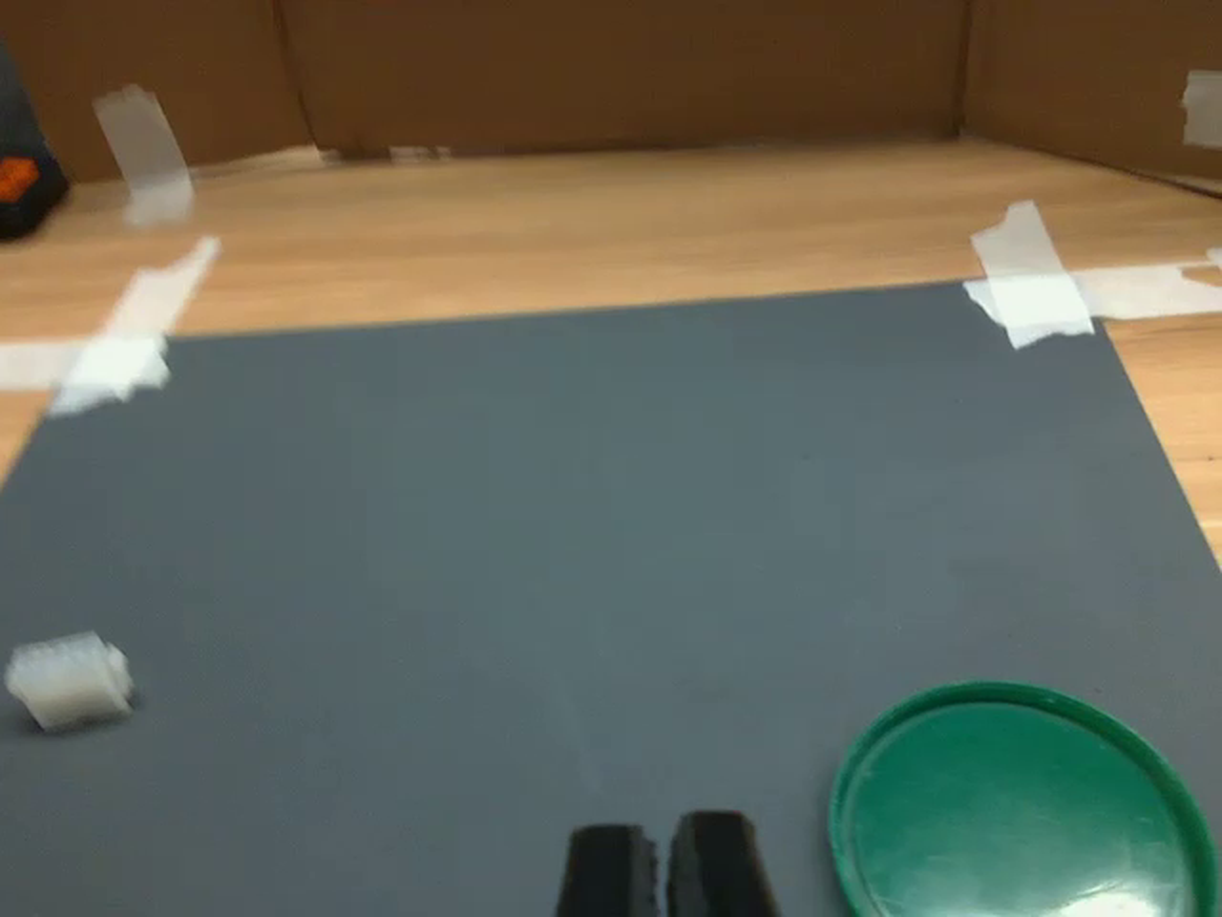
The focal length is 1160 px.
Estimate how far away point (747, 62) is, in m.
0.541
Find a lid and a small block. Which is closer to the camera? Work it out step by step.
Lid: at (1012, 803), depth: about 29.3 cm
Small block: at (71, 681), depth: about 33.2 cm
Depths: 29.3 < 33.2
Closer: lid
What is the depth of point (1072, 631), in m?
0.333
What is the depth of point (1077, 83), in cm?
50.3
